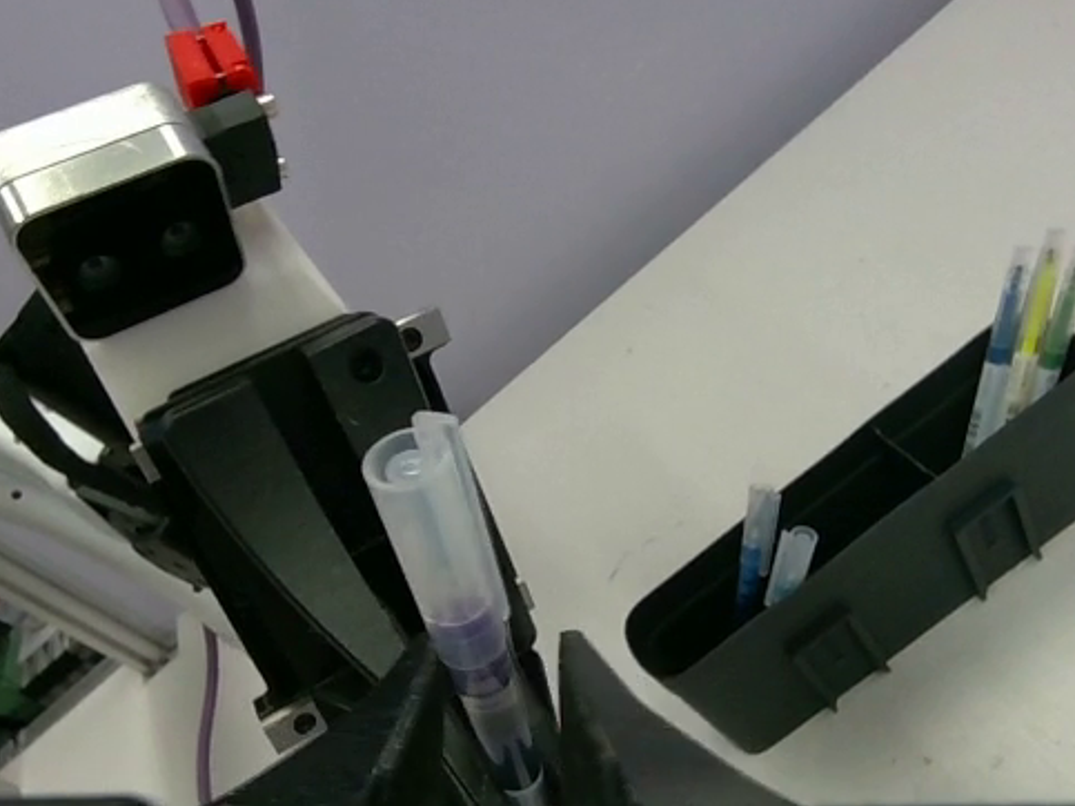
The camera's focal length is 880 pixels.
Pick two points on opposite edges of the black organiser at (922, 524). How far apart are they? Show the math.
Real size ≈ 10.2 cm
Opposite edges: (825, 456), (946, 613)
Size in pixels = √((946 − 825)² + (613 − 456)²) = 198 px
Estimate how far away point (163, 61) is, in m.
0.600
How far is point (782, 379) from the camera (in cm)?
59.9
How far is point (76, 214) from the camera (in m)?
0.161
